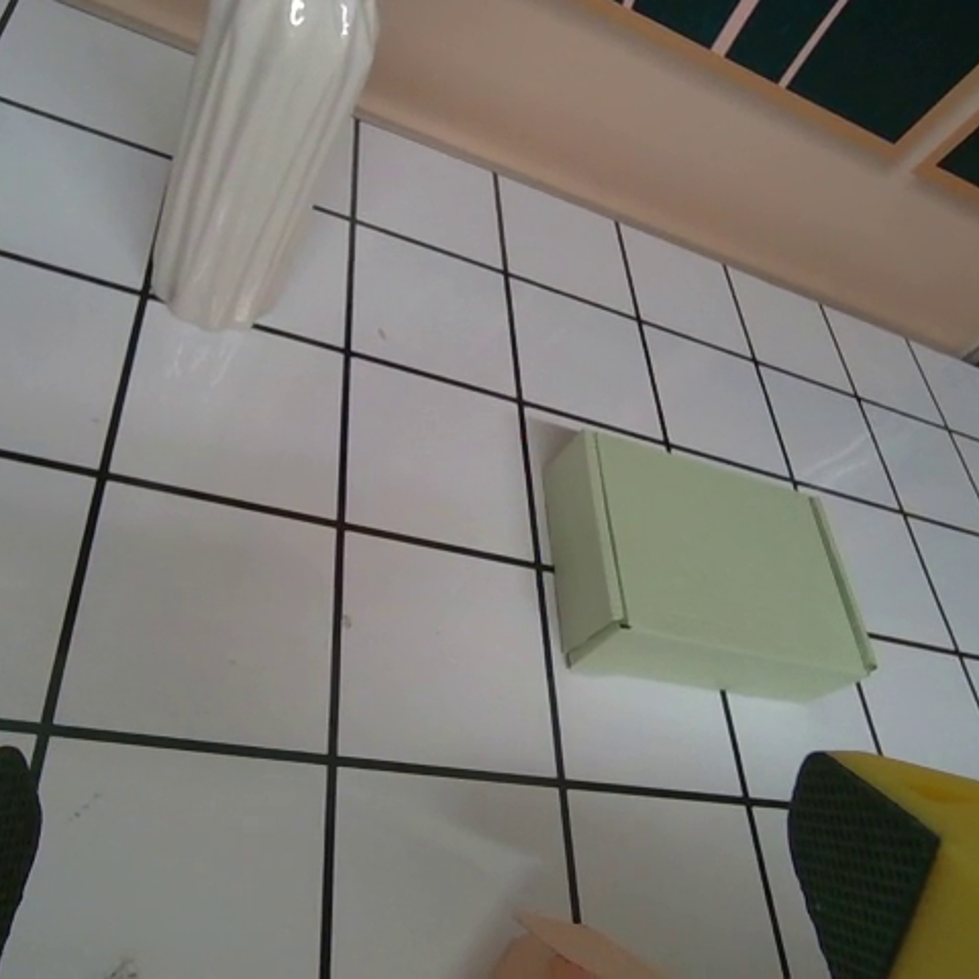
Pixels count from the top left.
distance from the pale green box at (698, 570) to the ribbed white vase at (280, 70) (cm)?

26.8 centimetres

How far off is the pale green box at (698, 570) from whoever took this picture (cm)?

36.7 centimetres

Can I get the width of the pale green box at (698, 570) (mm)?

110 millimetres

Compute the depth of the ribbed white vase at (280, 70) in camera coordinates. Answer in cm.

26.8 centimetres

